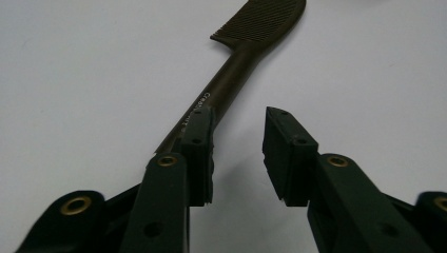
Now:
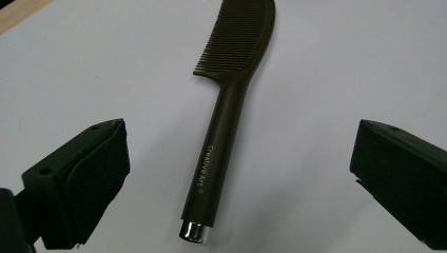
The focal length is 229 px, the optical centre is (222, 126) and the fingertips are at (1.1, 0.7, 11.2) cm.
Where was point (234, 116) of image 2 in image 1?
[240, 76]
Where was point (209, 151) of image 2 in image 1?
[205, 97]
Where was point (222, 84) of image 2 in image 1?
[236, 50]
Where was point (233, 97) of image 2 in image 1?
[244, 60]
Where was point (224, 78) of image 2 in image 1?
[238, 45]
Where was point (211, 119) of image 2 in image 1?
[216, 74]
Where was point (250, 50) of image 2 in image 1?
[274, 28]
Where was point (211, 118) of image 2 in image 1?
[216, 73]
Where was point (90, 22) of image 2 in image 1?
out of view
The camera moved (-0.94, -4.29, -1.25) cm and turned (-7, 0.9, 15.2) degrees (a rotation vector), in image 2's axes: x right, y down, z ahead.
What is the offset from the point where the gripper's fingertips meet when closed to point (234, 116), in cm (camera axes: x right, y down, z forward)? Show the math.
Match in image 1: (240, 76)
Lens distortion: small
Without the rotation = (240, 76) rotated by (7, -0.9, -15.2) degrees = (219, 43)
Shift in y = 43 - 116 = -73 px
Pixels from centre = 43 - 126 = -83 px
Depth = (focal length · move down - pixels from centre · move ahead) / shift = (229 · (-4.29) - (-83) · (-1.25)) / (-73) = (-982.41 - 103.75) / (-73) = -1086.16 / (-73) = 14.9 cm
Right of the camera = (x - centre x) · depth / focal length = (234 - 222) · 14.9 / 229 = 0.8 cm
Down from the camera = (y - centre y) · depth / focal length = (116 - 126) · 14.9 / 229 = -0.7 cm
From the fingertips = (right, down, depth) - fingertips = (0.8, -0.7, 14.9) - (1.1, 0.7, 11.2) = (-0.3, -1.4, 3.7) cm
Is that point where the fingertips would close? no
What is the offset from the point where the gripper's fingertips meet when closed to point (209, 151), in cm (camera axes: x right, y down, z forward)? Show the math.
Match in image 1: (205, 97)
Lens distortion: small
Without the rotation = (205, 97) rotated by (7, -0.9, -15.2) degrees = (190, 74)
Shift in y = 74 - 151 = -77 px
Pixels from centre = 74 - 126 = -52 px
Depth = (focal length · move down - pixels from centre · move ahead) / shift = (229 · (-4.29) - (-52) · (-1.25)) / (-77) = (-982.41 - 65) / (-77) = -1047.41 / (-77) = 13.6 cm
Right of the camera = (x - centre x) · depth / focal length = (209 - 222) · 13.6 / 229 = -0.8 cm
Down from the camera = (y - centre y) · depth / focal length = (151 - 126) · 13.6 / 229 = 1.5 cm
From the fingertips = (right, down, depth) - fingertips = (-0.8, 1.5, 13.6) - (1.1, 0.7, 11.2) = (-1.9, 0.8, 2.4) cm
Is that point where the fingertips would close? no
